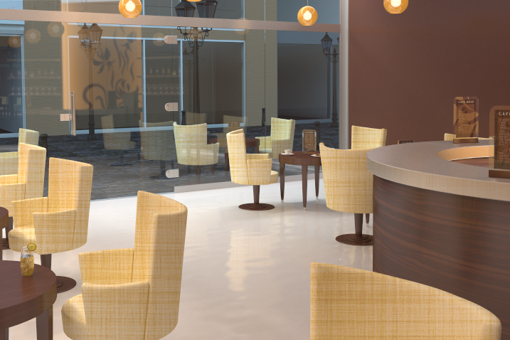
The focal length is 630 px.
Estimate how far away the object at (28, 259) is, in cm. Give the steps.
Opposite edges: (29, 242), (25, 276)
True size ≈ 17.5 cm
Size in pixels = √((29 − 25)² + (276 − 242)²) = 34 px
Distance = focal length × true size / size in pixels = 630 × 17.5 / 34 = 324.3 cm
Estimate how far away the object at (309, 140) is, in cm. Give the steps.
Opposite edges: (310, 129), (309, 151)
True size ≈ 30.6 cm
Size in pixels = √((310 − 309)² + (151 − 129)²) = 22 px
Distance = focal length × true size / size in pixels = 630 × 30.6 / 22 = 876.3 cm
